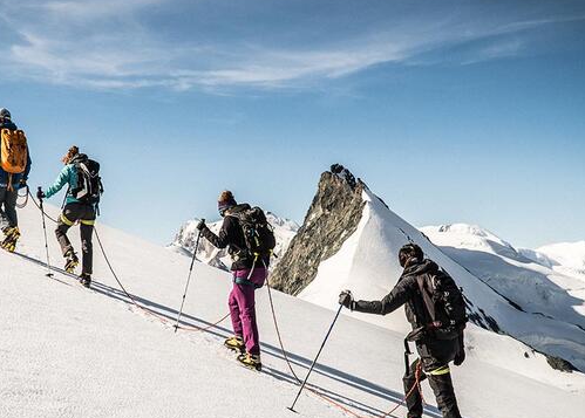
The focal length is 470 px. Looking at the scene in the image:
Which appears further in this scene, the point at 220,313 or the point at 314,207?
the point at 314,207

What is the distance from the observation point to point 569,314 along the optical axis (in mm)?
70377

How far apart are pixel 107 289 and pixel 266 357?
3.78 m

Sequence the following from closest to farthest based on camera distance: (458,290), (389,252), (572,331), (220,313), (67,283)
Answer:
(458,290)
(67,283)
(220,313)
(389,252)
(572,331)

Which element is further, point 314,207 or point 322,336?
point 314,207

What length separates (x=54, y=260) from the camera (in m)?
10.9

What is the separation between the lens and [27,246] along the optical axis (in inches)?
454

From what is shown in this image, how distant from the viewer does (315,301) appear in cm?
3490

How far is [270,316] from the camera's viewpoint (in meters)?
13.2

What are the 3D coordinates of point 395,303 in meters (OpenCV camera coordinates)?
(1.32, 1.27, 6.27)

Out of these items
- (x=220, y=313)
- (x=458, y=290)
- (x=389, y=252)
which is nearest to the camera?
(x=458, y=290)

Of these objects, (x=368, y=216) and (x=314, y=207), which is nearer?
(x=368, y=216)

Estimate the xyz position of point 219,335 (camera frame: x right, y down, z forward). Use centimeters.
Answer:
(-144, 250, 892)

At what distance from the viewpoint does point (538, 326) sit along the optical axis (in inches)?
1852

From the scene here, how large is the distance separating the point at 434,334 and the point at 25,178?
917cm

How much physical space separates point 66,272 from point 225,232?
175 inches

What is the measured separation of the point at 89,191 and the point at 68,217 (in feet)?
2.42

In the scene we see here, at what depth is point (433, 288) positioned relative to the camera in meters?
6.22

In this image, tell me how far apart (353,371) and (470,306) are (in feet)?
103

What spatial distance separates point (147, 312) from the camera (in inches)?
338

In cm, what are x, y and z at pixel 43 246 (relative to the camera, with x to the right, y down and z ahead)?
(-701, 107, 1234)

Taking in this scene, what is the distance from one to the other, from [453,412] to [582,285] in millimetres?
91527

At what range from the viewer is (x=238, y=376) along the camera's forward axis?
6563mm
